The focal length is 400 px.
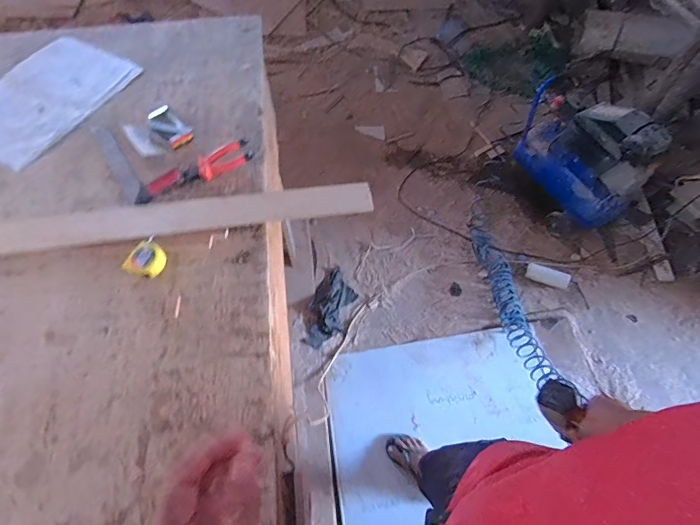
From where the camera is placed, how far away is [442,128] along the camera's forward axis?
1.950 meters

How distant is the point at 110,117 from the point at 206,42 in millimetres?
359

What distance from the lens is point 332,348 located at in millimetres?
1480

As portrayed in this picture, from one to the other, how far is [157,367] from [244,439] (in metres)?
0.206

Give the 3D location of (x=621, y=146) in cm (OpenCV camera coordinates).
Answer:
(91.3, -39.1, 135.9)

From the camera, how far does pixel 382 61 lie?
2310mm

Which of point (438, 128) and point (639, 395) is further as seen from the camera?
point (438, 128)

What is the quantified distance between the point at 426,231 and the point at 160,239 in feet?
3.788

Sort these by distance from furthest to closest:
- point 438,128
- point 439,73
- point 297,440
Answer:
1. point 439,73
2. point 438,128
3. point 297,440

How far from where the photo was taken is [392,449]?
51.14 inches

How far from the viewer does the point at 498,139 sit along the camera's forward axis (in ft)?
5.870

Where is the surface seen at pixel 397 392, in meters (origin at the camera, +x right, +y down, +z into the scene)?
(0.166, 0.453, 1.412)

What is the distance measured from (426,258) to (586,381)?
71.3 centimetres

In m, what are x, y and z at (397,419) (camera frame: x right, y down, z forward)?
(0.163, 0.540, 1.389)

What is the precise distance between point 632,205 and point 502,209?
0.489 metres

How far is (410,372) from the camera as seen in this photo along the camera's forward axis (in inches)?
56.26

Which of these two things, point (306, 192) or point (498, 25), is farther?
point (498, 25)

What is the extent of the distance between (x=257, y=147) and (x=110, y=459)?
659 mm

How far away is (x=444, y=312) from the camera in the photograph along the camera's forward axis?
61.68 inches

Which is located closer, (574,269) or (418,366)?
(418,366)

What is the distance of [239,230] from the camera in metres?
0.838

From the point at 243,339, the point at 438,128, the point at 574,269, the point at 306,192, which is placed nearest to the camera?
the point at 243,339

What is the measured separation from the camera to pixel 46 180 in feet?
3.012
